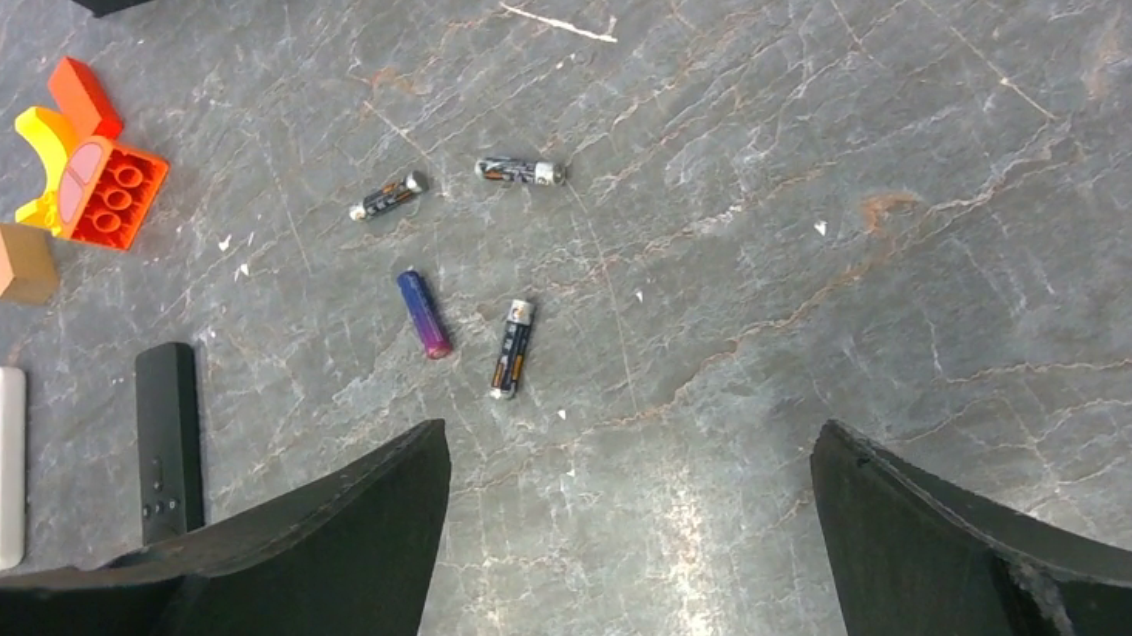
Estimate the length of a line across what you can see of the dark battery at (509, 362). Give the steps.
Physical size ≈ 4.2 cm
Endpoints: (501, 399), (524, 301)
Apparent size = √((524 − 501)² + (399 − 301)²) = 101 px
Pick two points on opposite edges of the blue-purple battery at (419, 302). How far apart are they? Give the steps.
Physical size ≈ 4.4 cm
Endpoints: (407, 270), (442, 358)
Apparent size = √((442 − 407)² + (358 − 270)²) = 95 px
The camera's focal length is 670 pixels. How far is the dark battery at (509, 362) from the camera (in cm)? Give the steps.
Depth = focal length × physical size / apparent size = 670 × 4.2 / 101 = 27.9 cm
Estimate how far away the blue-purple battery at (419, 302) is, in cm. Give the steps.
Depth = focal length × physical size / apparent size = 670 × 4.4 / 95 = 31.0 cm
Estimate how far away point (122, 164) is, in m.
0.390
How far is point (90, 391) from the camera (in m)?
0.420
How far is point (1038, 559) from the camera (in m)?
0.073
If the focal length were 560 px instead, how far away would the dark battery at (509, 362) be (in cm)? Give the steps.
Depth = focal length × physical size / apparent size = 560 × 4.2 / 101 = 23.3 cm
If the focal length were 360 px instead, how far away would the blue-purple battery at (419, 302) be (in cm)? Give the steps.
Depth = focal length × physical size / apparent size = 360 × 4.4 / 95 = 16.7 cm
